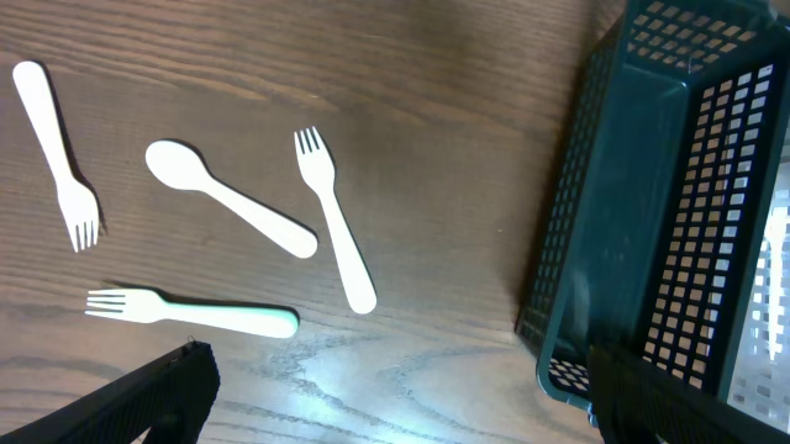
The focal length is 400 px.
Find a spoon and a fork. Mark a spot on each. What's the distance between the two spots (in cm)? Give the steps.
Spoon: pixel (177, 167), depth ≈ 32.5 cm
Fork: pixel (75, 196), depth ≈ 31.9 cm
Offset in the image plane ≈ 8.3 cm
Depth offset = 32.5 − 31.9 = 0.6 cm
Distance = √(offset in the image plane² + depth offset²) = √(8.3² + 0.6²) = 8.3 cm
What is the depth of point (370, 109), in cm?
34.1
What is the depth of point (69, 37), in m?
0.326
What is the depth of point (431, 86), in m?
0.345
